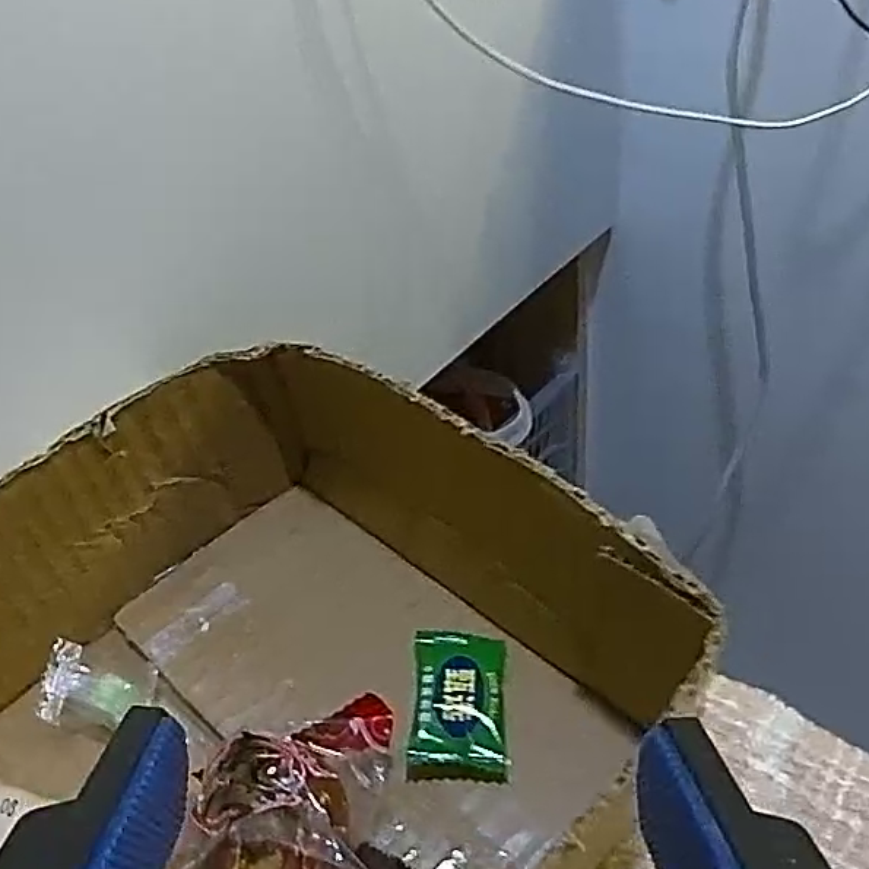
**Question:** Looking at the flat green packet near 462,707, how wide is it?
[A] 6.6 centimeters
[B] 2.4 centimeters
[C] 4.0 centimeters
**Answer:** B

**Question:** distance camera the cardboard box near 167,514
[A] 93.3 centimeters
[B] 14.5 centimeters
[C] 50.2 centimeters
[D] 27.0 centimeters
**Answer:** D

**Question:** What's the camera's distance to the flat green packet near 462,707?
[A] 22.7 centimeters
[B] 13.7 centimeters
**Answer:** A

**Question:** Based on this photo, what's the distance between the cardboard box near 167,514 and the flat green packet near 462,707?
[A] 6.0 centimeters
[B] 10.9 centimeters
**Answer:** B

